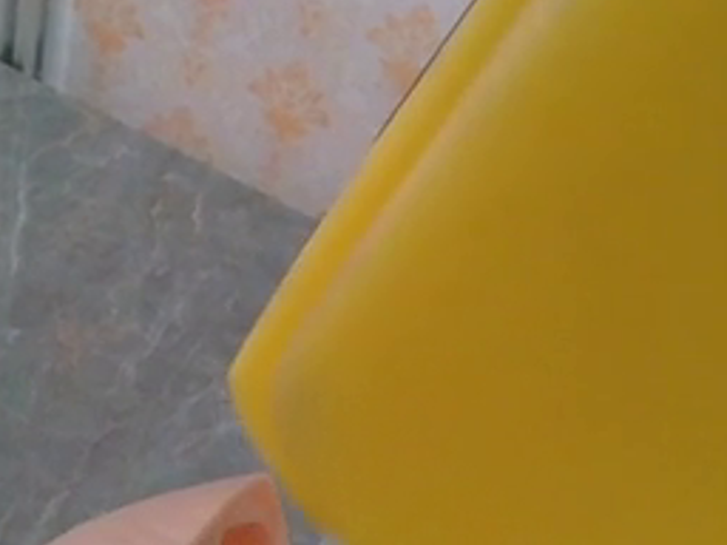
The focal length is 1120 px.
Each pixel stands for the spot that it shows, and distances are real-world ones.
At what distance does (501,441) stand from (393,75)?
0.656 m

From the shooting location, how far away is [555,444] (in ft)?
0.139

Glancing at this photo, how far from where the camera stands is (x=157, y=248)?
0.593m

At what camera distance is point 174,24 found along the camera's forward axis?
74.8 cm

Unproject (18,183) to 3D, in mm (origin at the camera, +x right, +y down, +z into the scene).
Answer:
(-185, -47, 612)

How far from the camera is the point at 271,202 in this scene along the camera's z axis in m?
0.675

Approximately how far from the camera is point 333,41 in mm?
699

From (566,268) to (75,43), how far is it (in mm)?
792

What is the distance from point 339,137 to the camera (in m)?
0.718

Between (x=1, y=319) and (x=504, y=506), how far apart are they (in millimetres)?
488

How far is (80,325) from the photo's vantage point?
20.29 inches

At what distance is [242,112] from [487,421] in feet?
2.343

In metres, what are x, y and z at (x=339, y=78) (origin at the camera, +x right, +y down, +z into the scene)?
(-0.014, -0.117, 0.705)

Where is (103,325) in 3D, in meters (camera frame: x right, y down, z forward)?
(-0.120, 0.025, 0.520)

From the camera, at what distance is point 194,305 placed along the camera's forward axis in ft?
1.824

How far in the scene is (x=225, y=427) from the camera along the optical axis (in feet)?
1.572

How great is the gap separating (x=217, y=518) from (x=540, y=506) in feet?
0.121
